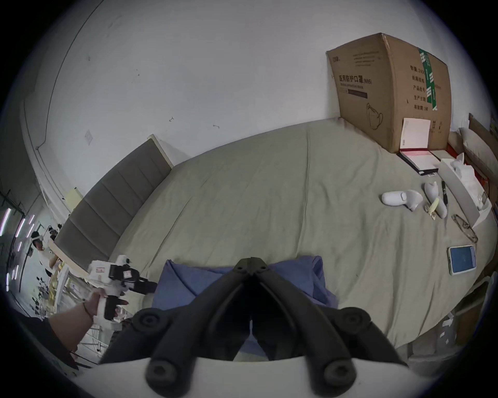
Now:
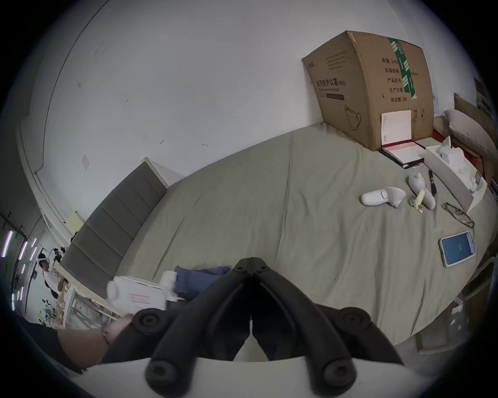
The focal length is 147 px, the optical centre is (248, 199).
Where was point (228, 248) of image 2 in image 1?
[242, 235]
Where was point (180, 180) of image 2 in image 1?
[186, 161]
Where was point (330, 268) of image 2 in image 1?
[352, 264]
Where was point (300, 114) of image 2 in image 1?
[317, 106]
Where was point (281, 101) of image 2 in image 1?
[300, 90]
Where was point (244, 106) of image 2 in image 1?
[262, 91]
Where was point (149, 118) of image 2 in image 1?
[159, 94]
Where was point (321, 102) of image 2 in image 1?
[341, 97]
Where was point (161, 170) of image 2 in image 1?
[167, 148]
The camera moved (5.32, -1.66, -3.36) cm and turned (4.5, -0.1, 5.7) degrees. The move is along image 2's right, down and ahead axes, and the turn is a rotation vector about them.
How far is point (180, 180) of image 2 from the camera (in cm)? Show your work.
Same point in image 1: (186, 161)
Lens distortion: too large to triangulate
Depth by eye ≈ 125.5 cm
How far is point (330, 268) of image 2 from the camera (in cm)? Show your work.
Same point in image 1: (352, 264)
Lens distortion: too large to triangulate
Depth by eye ≈ 25.3 cm
